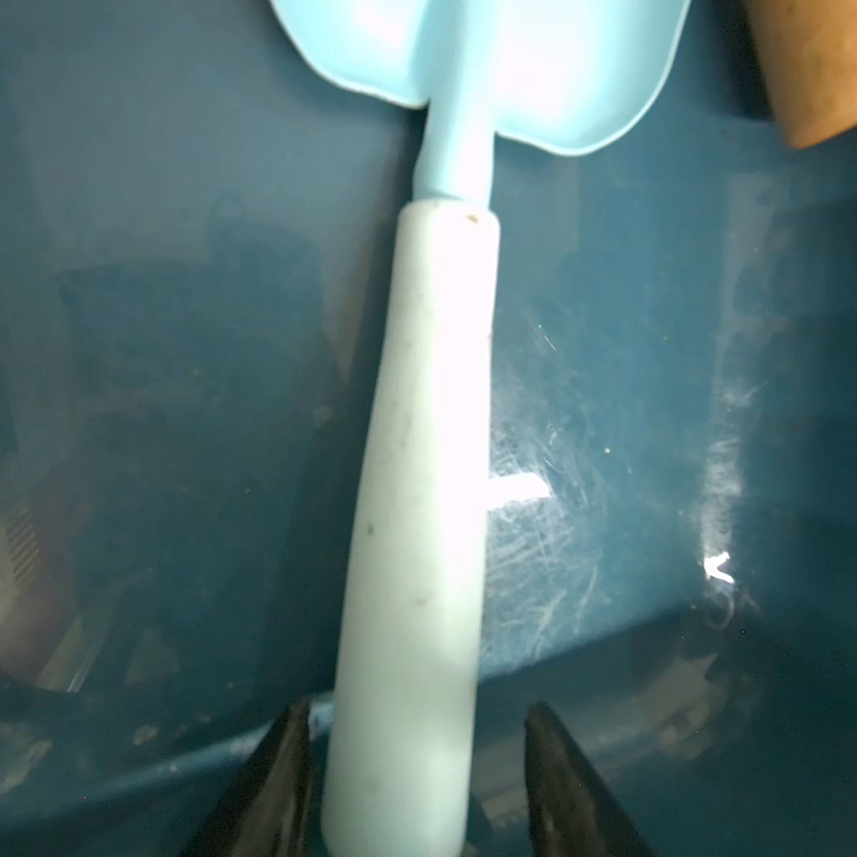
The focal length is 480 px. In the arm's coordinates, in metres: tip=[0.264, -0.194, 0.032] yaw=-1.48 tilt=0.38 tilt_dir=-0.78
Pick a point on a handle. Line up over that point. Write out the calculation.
Handle: pixel (396, 793)
Where the gripper would land: (424, 686)
Offset right in the image ≈ -0.010 m
Offset up in the image ≈ 0.001 m
Image right, in the arm's axes = (cos(yaw), sin(yaw)) = (cos(-1.48), sin(-1.48)) = (0.091, -0.996)
Image up, in the arm's axes = (-sin(yaw), cos(yaw)) = (0.996, 0.091)
Move = offset right × image right + offset up × image up = -0.010 × (0.091, -0.996) + 0.001 × (0.996, 0.091) = (0.000, 0.010) m
Target = tip + move = (0.264, -0.194) + (0.000, 0.010) = (0.264, -0.184) m
Length of the move = √(0.000² + 0.010²) = 0.010 m
Lined up to begin with (within 0.02 m)? 0.010 < 0.02, so yes
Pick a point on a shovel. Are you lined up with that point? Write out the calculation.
Shovel: pixel (548, 73)
Where the gripper would land: (424, 686)
Offset right in the image ≈ 0.028 m
Offset up in the image ≈ 0.109 m
Image right, in the arm's axes = (cos(yaw), sin(yaw)) = (cos(-1.48), sin(-1.48)) = (0.091, -0.996)
Image up, in the arm's axes = (-sin(yaw), cos(yaw)) = (0.996, 0.091)
Move = offset right × image right + offset up × image up = 0.028 × (0.091, -0.996) + 0.109 × (0.996, 0.091) = (0.111, -0.018) m
Target = tip + move = (0.264, -0.194) + (0.111, -0.018) = (0.375, -0.212) m
Length of the move = √(0.111² + (-0.018)²) = 0.112 m
Lined up (within 0.02 m)? 0.112 ≥ 0.02, so no
